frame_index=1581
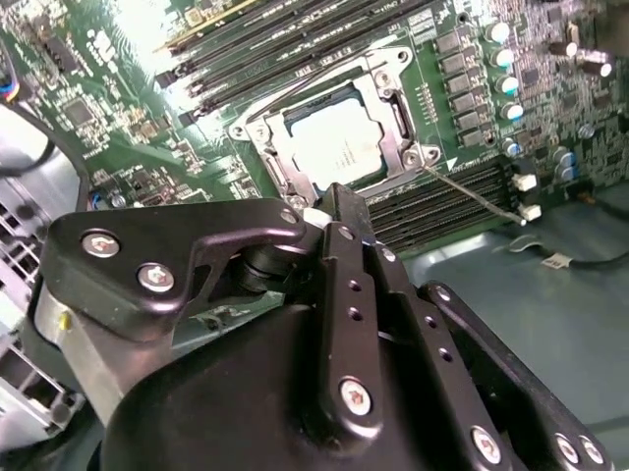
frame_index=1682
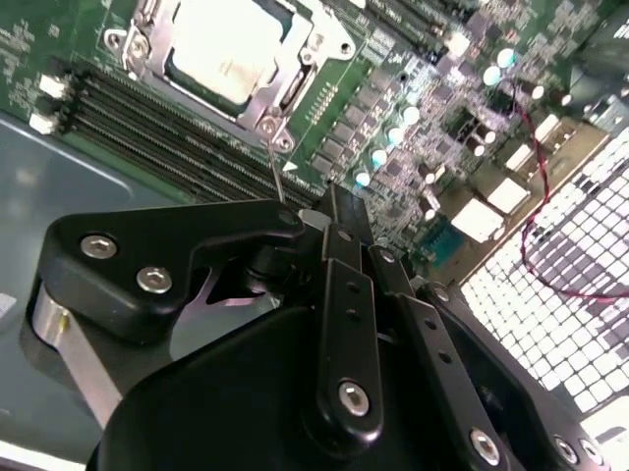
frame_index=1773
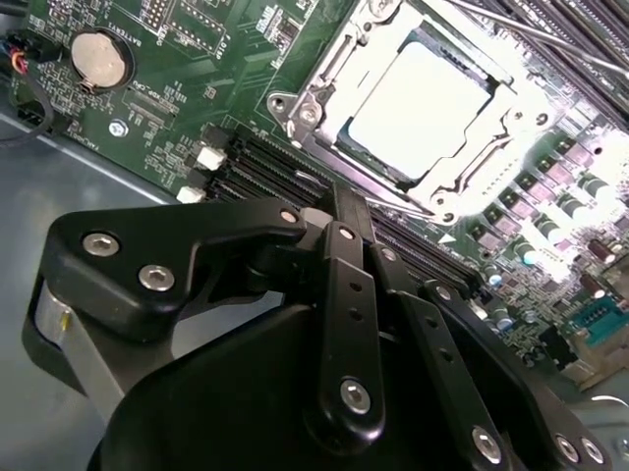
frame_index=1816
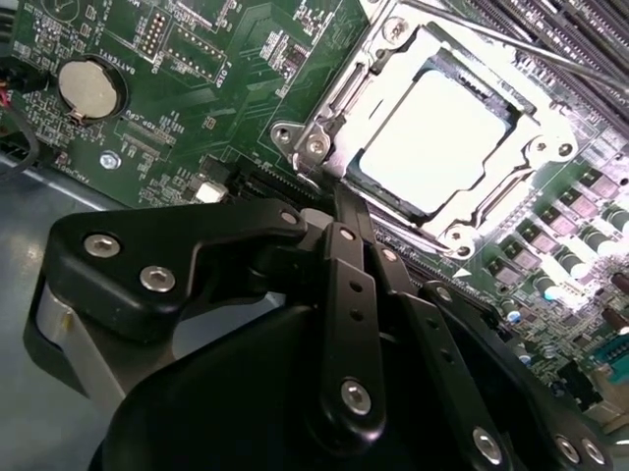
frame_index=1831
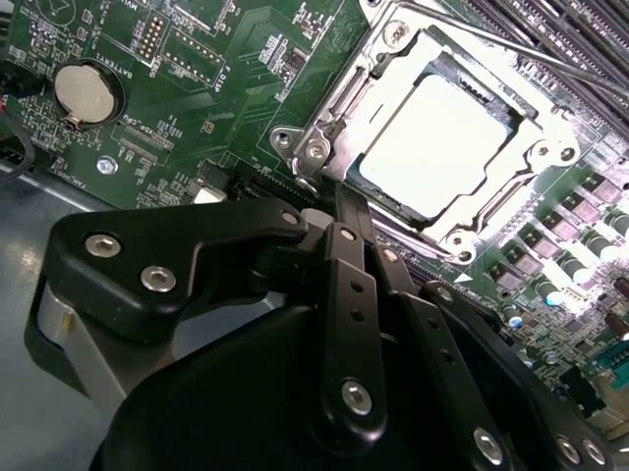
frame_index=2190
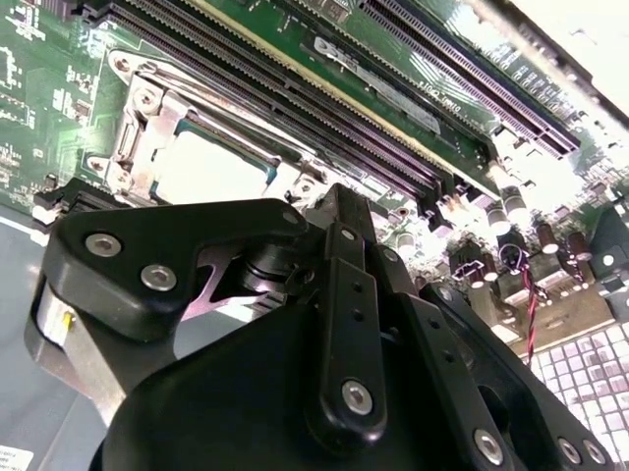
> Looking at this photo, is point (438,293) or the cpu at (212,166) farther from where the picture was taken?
The cpu at (212,166).
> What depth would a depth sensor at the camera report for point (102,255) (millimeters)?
73mm.
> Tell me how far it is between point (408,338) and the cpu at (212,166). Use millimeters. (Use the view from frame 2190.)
108mm.
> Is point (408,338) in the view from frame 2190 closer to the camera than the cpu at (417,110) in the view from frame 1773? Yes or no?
Yes.
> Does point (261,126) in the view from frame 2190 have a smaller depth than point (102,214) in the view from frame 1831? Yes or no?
No.
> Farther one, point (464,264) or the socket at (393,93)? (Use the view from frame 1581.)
Point (464,264).
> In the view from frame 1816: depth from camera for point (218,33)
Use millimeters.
133mm.
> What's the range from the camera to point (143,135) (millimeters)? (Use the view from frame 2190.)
154mm.
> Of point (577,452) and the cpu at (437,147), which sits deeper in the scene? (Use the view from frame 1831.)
The cpu at (437,147).
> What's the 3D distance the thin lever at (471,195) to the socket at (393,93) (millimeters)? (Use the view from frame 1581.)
77mm.
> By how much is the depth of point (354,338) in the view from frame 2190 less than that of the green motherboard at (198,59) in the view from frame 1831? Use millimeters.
57mm.
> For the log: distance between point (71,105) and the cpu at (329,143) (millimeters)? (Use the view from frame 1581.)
142mm.
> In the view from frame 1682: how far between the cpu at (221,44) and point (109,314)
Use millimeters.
149mm.
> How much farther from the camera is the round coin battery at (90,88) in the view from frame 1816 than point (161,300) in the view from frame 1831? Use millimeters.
65mm.
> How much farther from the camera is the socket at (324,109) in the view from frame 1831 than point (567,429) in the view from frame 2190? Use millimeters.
52mm.
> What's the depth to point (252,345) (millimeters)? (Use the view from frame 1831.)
76mm.
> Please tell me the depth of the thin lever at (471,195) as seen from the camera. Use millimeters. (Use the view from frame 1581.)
231mm.
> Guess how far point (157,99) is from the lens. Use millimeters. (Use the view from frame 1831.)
141mm.
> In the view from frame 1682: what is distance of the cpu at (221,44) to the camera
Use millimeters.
178mm.
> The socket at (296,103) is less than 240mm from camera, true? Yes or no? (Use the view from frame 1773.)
Yes.
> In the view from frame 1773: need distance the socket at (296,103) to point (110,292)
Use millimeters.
112mm.
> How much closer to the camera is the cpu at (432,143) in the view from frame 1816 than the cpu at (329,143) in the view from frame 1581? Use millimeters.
67mm.
